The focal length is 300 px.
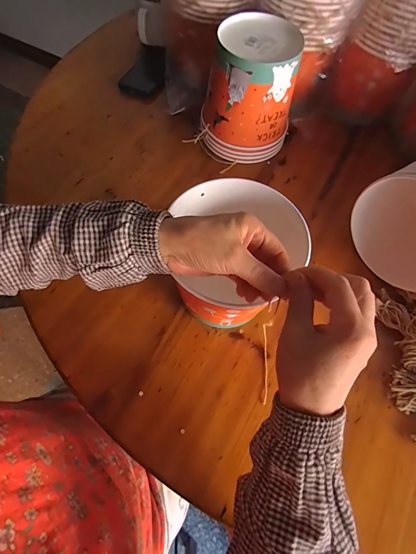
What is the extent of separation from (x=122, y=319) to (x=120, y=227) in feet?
0.680

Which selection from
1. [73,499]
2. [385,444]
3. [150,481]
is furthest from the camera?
[150,481]

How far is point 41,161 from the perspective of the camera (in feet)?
1.790

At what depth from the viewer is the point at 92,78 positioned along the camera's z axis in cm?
63.4

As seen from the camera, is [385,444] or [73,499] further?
[385,444]

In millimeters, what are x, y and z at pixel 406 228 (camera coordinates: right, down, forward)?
(369, -91, 556)

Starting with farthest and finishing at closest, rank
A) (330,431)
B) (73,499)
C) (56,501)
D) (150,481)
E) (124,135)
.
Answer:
1. (124,135)
2. (150,481)
3. (73,499)
4. (56,501)
5. (330,431)

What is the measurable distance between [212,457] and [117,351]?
17.7 centimetres

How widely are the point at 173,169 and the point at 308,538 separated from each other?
1.704 ft

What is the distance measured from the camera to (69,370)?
38.0cm

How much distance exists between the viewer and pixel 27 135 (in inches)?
21.00

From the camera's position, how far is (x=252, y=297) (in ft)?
0.889

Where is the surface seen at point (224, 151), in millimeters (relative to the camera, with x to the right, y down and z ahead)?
(30, -231, 544)

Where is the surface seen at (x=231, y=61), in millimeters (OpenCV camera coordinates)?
(34, -313, 431)

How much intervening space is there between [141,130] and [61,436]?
1.730 ft

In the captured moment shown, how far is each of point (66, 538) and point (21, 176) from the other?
551 millimetres

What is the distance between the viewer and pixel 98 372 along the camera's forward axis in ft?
1.260

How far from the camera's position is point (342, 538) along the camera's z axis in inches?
8.85

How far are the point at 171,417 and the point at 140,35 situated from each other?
75.9 cm

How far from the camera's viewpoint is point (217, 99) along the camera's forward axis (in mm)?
488

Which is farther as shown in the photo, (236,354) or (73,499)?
(236,354)

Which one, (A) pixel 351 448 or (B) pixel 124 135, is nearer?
(A) pixel 351 448

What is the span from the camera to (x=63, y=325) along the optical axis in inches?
15.78
